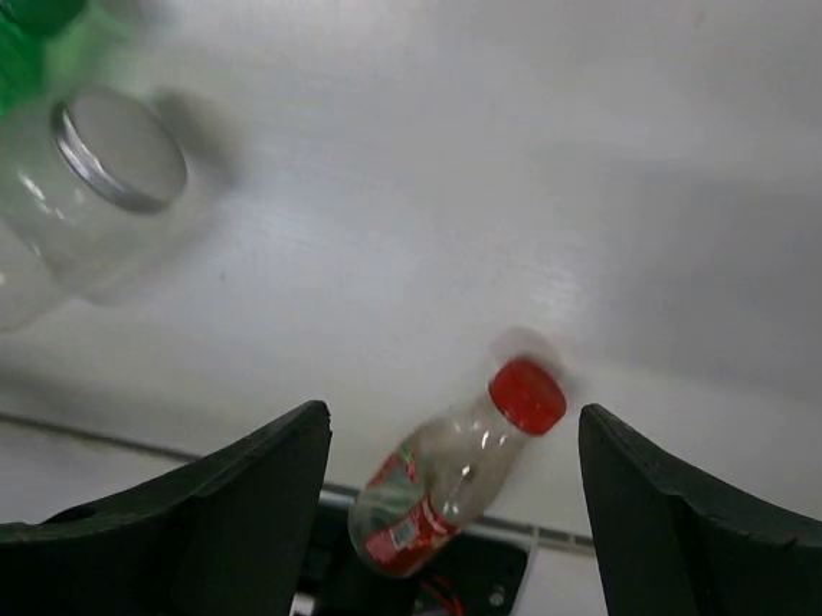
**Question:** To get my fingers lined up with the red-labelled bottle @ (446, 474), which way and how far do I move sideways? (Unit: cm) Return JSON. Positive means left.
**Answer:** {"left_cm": 0.9}

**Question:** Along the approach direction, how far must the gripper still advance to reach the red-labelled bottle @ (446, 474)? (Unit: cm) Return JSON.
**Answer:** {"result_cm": 6.4}

